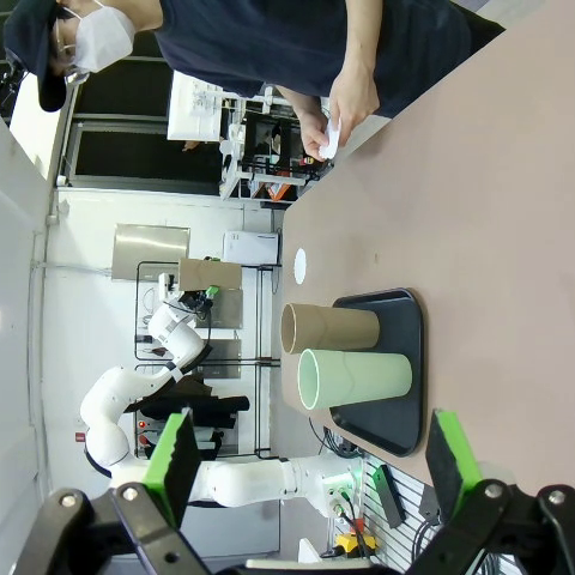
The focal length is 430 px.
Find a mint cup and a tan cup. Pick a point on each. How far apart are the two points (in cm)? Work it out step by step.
Mint cup: pixel (332, 377), depth ≈ 58.0 cm
Tan cup: pixel (308, 326), depth ≈ 68.2 cm
Difference across the image ≈ 7.1 cm
Depth difference = 68.2 - 58.0 = 10.2 cm
Straight-line distance = √(difference across the image² + depth difference²) = √(7.1² + 10.2²) = 12.4 cm
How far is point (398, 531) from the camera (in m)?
0.88
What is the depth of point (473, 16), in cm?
68.7
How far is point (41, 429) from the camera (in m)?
3.92
